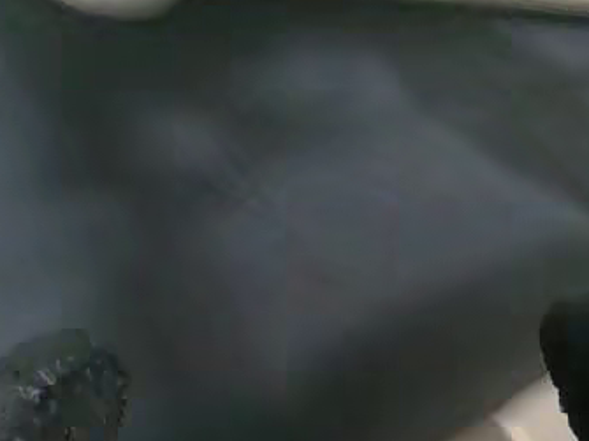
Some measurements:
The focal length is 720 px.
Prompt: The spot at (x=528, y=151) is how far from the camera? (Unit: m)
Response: About 0.258 m from the camera.

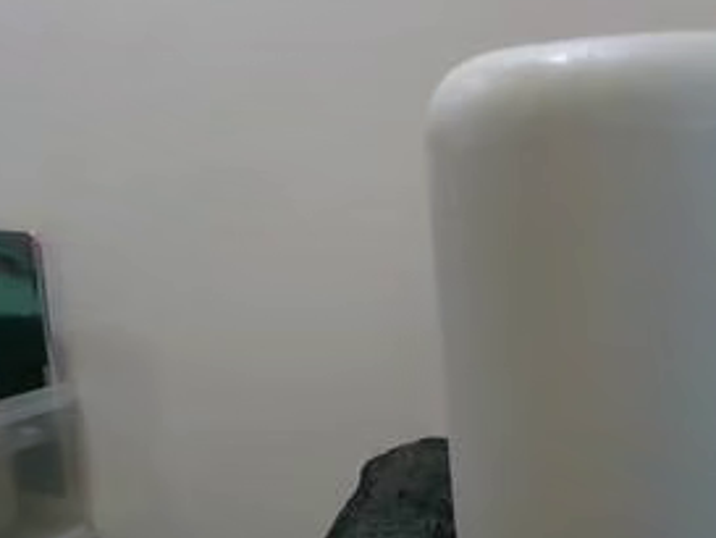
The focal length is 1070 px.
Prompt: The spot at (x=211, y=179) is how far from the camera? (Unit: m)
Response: About 0.884 m from the camera.

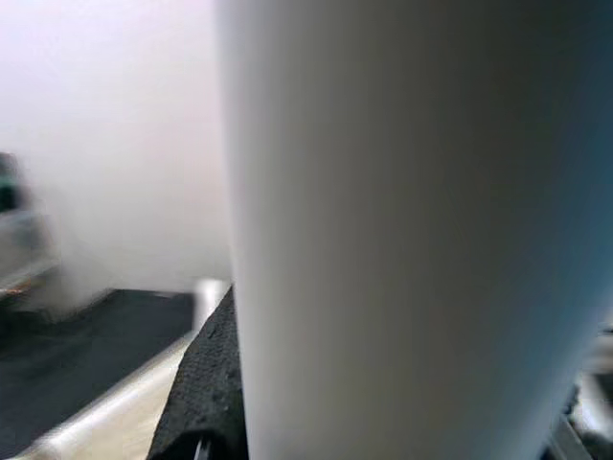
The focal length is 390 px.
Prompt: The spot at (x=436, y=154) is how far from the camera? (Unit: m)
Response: About 0.045 m from the camera.

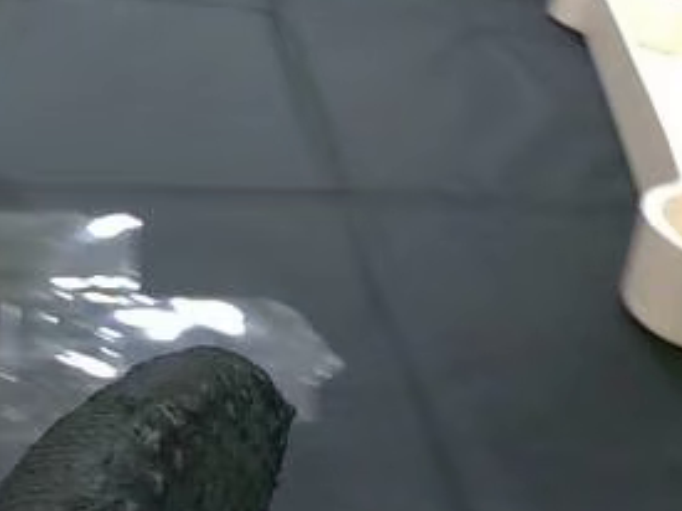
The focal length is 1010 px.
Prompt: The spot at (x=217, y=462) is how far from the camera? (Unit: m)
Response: About 0.087 m from the camera.

